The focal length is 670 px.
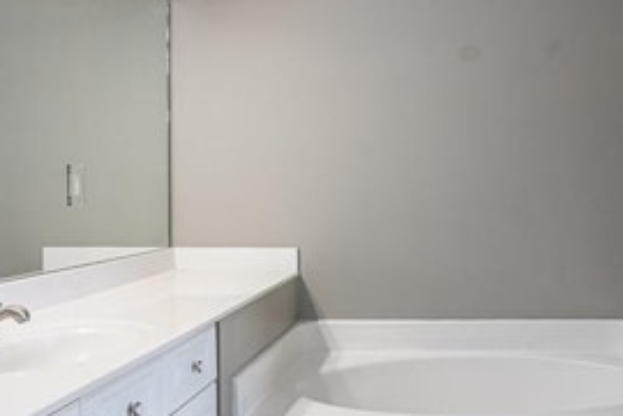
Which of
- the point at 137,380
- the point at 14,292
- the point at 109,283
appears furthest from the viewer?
the point at 109,283

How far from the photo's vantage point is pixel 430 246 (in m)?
2.72

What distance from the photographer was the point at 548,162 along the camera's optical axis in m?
2.61

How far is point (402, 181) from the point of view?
2726mm

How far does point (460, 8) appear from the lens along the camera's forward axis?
265 cm

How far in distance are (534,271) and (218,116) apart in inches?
57.0

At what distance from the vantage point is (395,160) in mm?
2726

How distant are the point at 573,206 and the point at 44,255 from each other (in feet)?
6.20

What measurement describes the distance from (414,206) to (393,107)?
0.42 metres

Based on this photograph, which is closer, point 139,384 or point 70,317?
point 139,384

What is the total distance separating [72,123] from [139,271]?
619mm

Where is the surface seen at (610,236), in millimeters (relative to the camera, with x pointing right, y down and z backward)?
(1239, 121, -2578)

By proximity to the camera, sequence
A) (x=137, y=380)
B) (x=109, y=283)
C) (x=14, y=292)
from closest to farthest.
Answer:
(x=137, y=380)
(x=14, y=292)
(x=109, y=283)

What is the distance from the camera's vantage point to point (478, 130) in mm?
2658

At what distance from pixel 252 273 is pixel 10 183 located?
3.45 ft

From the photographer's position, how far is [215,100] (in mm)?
2849

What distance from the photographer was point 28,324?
1.96 meters

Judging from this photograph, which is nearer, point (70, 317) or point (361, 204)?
point (70, 317)

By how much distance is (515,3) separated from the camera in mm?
2611

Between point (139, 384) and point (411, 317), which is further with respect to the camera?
point (411, 317)

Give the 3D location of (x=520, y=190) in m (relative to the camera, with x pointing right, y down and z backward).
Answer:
(0.87, -0.07, -2.64)

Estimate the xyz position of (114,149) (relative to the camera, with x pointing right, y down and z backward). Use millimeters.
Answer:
(-661, -212, -2528)

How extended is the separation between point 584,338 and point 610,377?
217 mm
